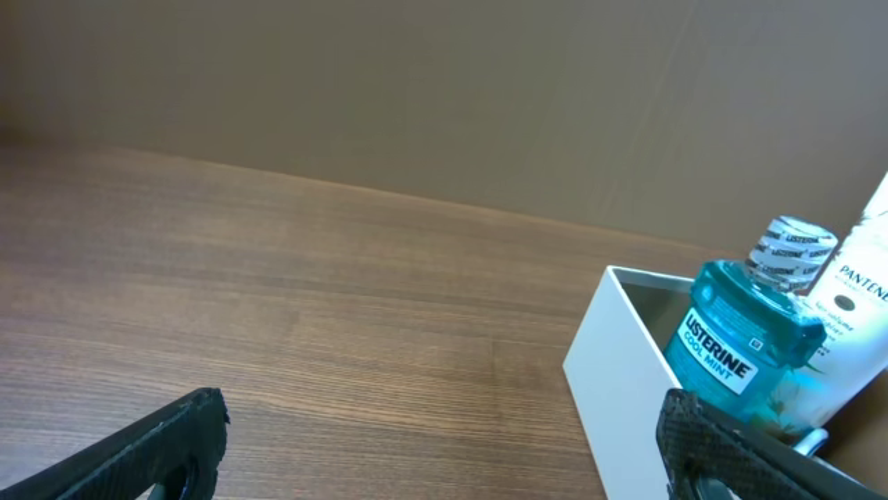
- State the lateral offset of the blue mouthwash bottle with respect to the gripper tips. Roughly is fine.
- Right 177 mm.
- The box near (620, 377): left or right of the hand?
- Right.
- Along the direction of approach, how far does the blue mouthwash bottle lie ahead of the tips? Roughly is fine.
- 140 mm.
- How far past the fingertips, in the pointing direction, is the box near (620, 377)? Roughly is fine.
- 146 mm.
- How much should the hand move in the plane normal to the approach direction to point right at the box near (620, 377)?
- Right 110 mm and down 121 mm.
